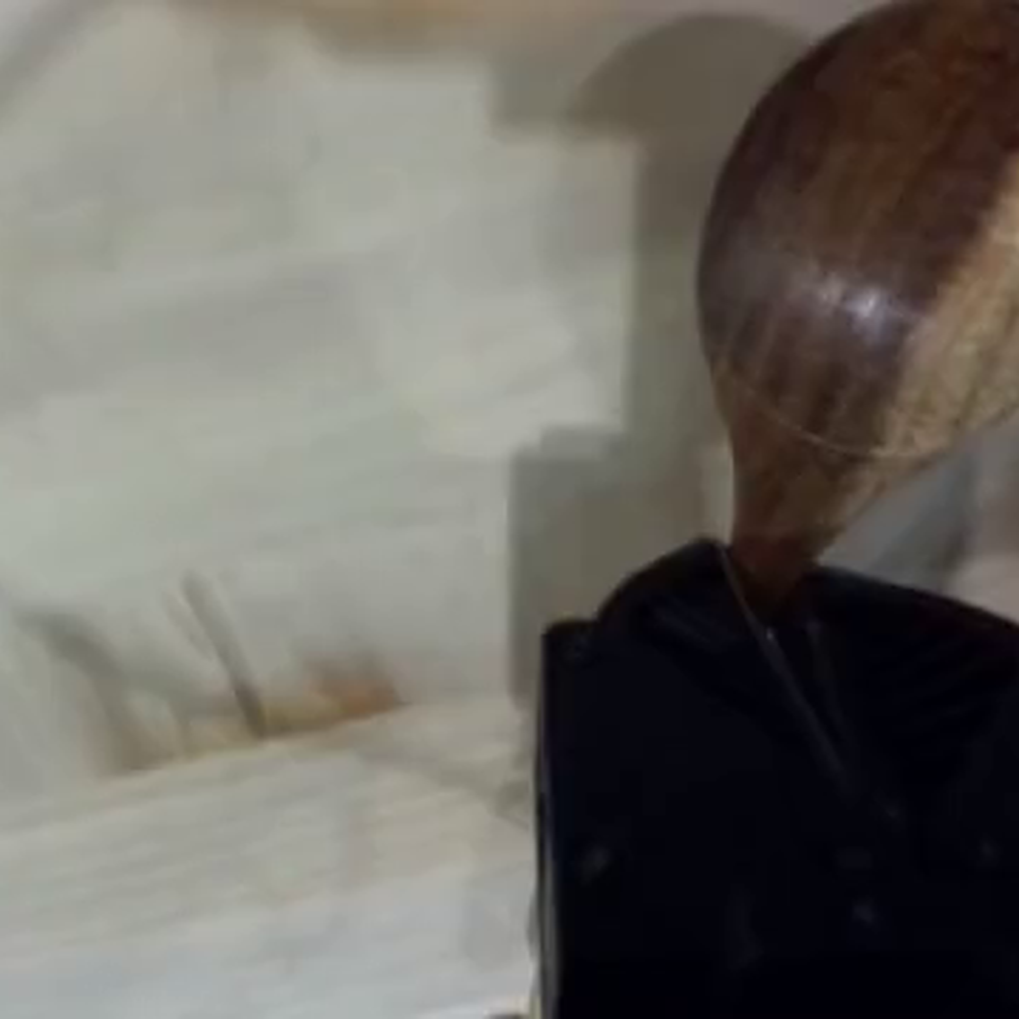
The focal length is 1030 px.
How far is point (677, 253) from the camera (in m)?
0.223
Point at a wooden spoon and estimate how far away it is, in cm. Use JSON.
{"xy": [904, 261], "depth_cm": 15.9}
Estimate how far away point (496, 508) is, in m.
0.239
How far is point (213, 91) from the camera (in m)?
0.210
